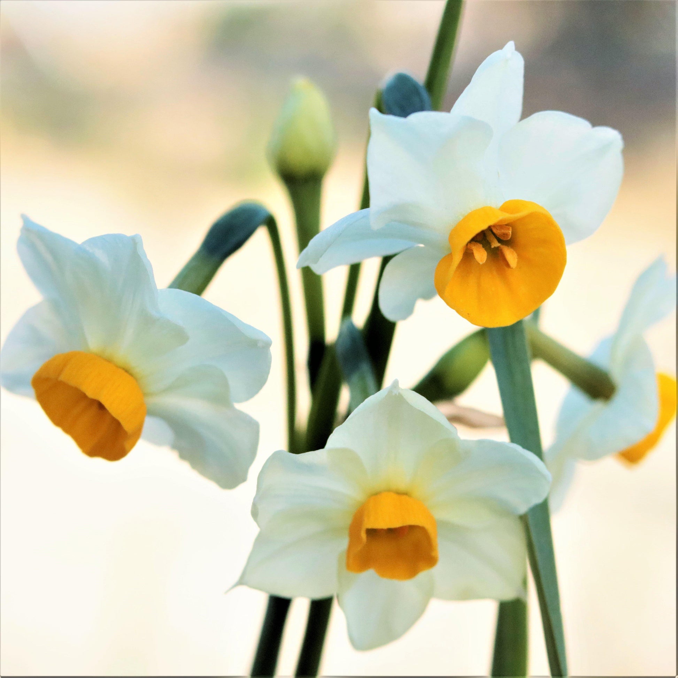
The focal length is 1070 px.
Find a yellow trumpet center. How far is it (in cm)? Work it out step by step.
Position in the image: (501, 263)
Edges: (451, 307), (552, 217)
Apparent size = √((552 - 451)² + (307 - 217)²) = 135 px
True size ≈ 1.4 cm
Distance from the camera = focal length · true size / apparent size = 1070 · 1.4 / 135 = 11.1 cm
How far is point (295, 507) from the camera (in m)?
0.119
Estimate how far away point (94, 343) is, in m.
0.121
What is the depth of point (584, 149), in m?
0.117
